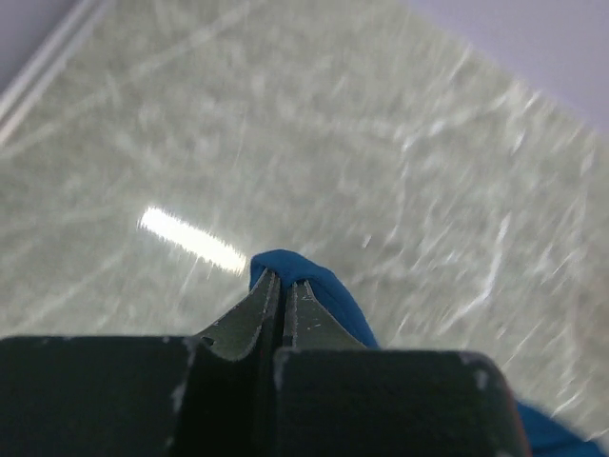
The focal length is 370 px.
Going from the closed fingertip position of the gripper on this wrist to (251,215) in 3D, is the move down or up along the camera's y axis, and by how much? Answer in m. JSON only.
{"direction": "up", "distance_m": 0.032}

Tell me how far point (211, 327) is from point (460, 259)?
35.9 cm

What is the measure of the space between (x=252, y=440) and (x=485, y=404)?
5.2cm

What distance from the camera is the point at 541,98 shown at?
1.478 ft

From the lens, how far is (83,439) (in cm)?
2.9

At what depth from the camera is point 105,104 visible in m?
0.34

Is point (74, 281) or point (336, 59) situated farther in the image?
point (336, 59)

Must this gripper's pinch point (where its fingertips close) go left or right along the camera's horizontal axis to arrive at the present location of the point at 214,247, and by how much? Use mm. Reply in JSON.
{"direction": "left", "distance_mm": 74}

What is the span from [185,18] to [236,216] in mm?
205

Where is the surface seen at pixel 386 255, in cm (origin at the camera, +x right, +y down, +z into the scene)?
(8.4, 2.5, 37.4)

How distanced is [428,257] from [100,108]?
0.35 m

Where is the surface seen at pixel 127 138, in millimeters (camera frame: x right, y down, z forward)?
(-159, -84, 336)

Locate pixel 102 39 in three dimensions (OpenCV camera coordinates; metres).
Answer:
(-0.188, -0.179, 0.344)

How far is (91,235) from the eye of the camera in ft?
1.04

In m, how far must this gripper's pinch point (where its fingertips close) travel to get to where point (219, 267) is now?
0.20

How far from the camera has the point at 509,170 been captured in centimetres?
42.3

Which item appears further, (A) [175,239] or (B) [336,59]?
(B) [336,59]

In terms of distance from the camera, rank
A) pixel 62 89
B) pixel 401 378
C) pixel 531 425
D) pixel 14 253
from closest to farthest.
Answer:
pixel 401 378 → pixel 14 253 → pixel 62 89 → pixel 531 425

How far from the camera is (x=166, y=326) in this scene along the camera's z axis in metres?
0.32

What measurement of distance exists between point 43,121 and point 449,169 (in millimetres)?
397

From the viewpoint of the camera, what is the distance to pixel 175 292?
0.33 metres

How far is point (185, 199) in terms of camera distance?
339 mm

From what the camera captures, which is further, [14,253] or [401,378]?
[14,253]

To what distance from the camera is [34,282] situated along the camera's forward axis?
11.90 inches

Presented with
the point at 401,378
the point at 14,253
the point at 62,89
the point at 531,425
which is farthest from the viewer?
the point at 531,425

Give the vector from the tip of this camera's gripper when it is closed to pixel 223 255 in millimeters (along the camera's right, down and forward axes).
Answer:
(-67, 5, 189)

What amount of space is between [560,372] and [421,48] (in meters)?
0.39
